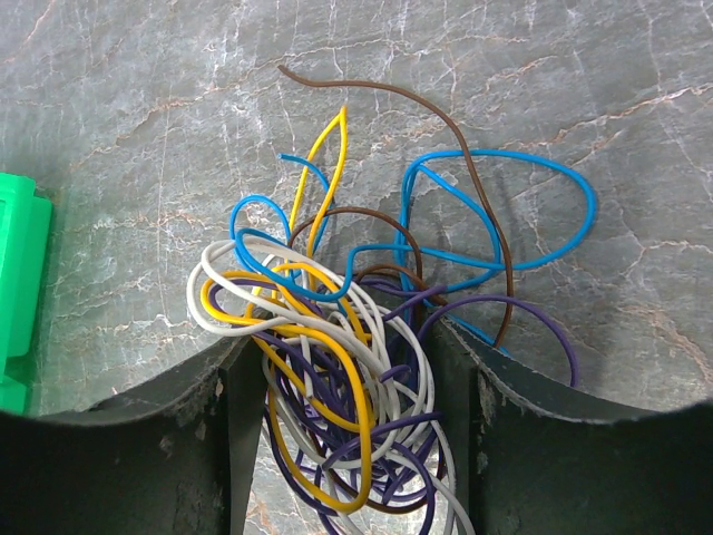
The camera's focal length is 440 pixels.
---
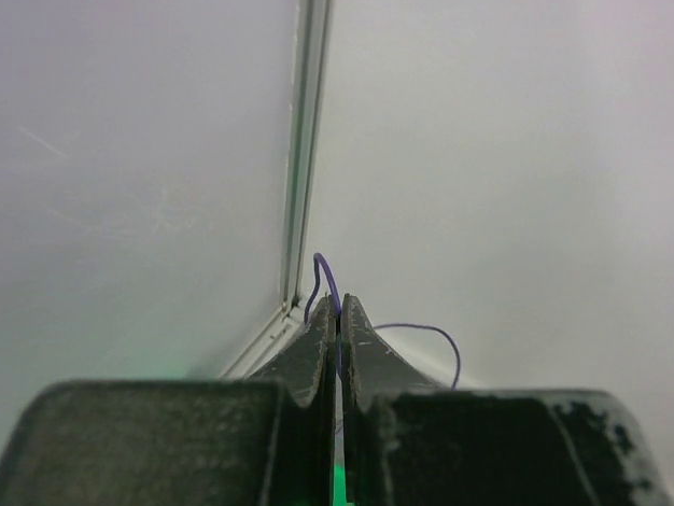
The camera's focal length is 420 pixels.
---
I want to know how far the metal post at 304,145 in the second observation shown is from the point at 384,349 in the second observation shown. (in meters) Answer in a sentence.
Measured point to point, the metal post at 304,145 in the second observation shown and the point at 384,349 in the second observation shown are 0.541 metres apart.
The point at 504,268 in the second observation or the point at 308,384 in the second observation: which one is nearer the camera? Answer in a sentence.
In the comparison between the point at 504,268 in the second observation and the point at 308,384 in the second observation, the closer to the camera is the point at 308,384 in the second observation.
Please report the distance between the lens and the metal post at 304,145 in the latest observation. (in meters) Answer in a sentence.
The metal post at 304,145 in the latest observation sits 0.606 metres from the camera.
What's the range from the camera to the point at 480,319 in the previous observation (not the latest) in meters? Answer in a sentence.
Measured from the camera, the point at 480,319 in the previous observation (not the latest) is 0.146 metres away.
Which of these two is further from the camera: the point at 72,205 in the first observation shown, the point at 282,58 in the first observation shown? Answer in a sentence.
When the point at 72,205 in the first observation shown and the point at 282,58 in the first observation shown are compared by camera distance, the farther is the point at 72,205 in the first observation shown.
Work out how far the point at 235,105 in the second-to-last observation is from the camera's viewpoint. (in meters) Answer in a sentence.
In camera coordinates, the point at 235,105 in the second-to-last observation has a depth of 0.207 metres.
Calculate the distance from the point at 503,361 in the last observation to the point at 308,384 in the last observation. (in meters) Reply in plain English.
Straight-line distance, the point at 503,361 in the last observation to the point at 308,384 in the last observation: 0.674 metres.
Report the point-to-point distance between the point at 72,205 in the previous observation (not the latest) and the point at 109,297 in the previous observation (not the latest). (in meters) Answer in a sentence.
The straight-line distance between the point at 72,205 in the previous observation (not the latest) and the point at 109,297 in the previous observation (not the latest) is 0.071 metres.
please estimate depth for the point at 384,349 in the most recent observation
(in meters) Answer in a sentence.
In camera coordinates, the point at 384,349 in the most recent observation has a depth of 0.097 metres.
